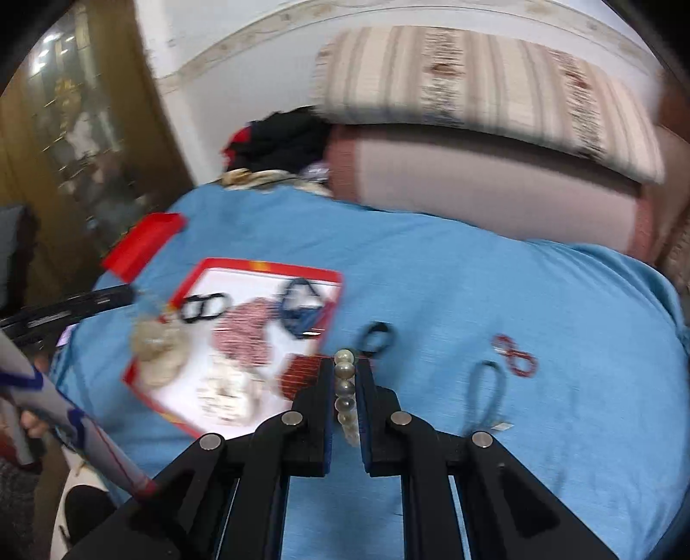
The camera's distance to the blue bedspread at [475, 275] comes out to 348 mm.
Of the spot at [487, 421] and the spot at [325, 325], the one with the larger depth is the spot at [325, 325].
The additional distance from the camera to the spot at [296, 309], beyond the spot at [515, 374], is 96 mm.
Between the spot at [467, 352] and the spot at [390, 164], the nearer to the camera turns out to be the spot at [467, 352].
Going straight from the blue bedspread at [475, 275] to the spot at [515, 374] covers 157 mm.
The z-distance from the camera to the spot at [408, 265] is 384 mm.
